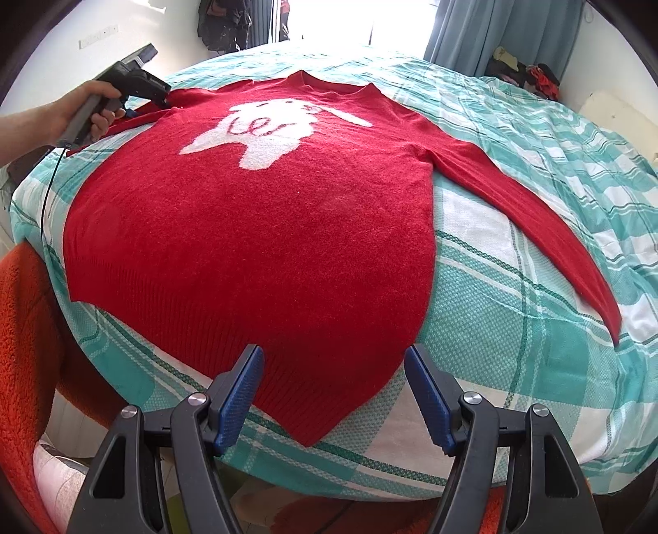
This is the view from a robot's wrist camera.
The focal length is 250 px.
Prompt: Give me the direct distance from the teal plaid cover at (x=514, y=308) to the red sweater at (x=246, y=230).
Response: About 18.7 cm.

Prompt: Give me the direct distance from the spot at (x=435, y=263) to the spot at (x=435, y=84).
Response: About 78.3 cm.

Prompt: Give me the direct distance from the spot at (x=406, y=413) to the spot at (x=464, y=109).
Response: About 65.2 cm.

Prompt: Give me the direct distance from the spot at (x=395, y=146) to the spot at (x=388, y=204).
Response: About 12.3 cm.

